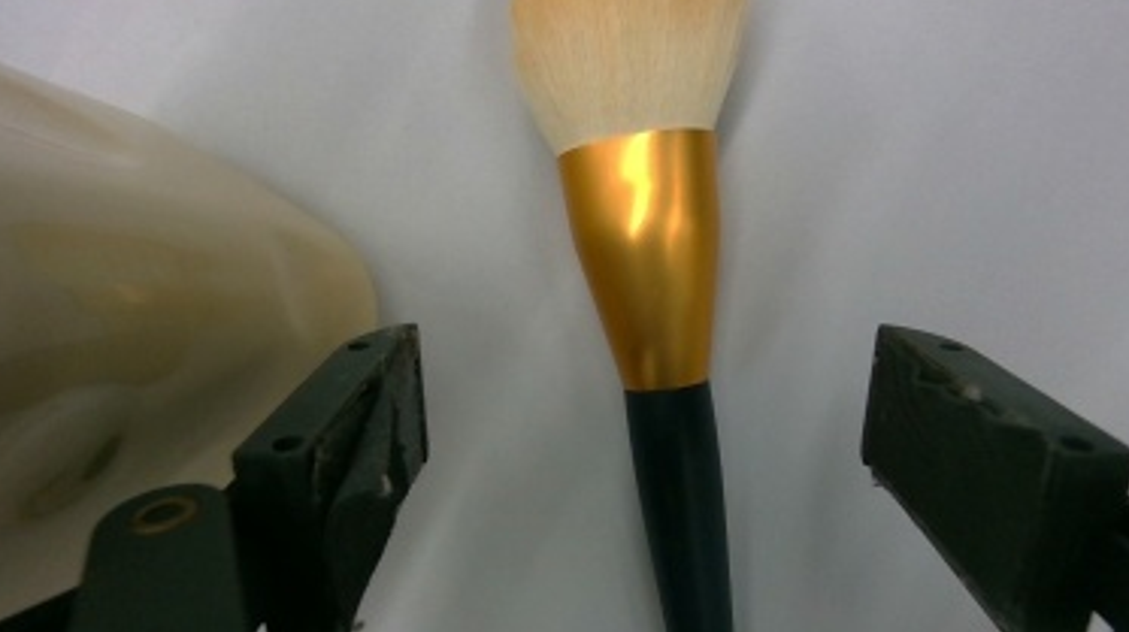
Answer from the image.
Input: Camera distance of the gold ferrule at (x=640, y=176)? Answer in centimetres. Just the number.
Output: 11.5
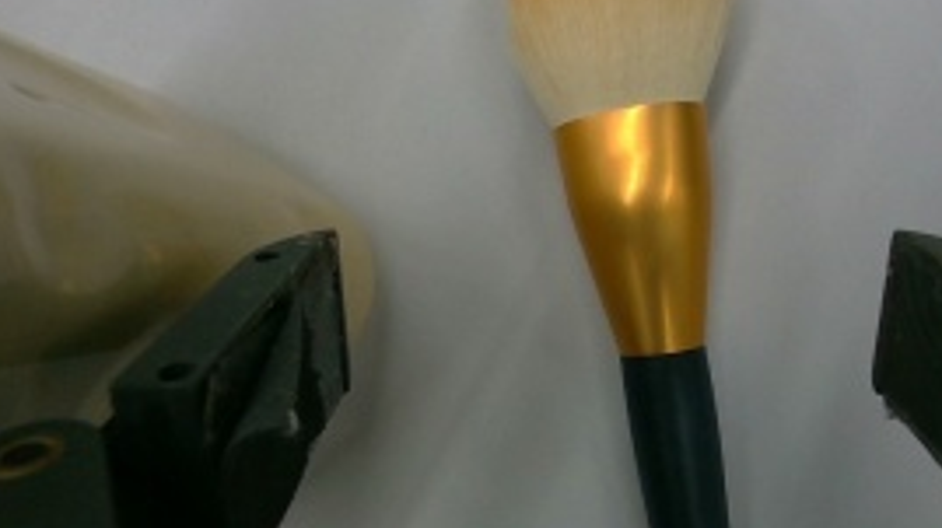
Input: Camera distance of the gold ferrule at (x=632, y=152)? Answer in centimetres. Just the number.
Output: 13.9
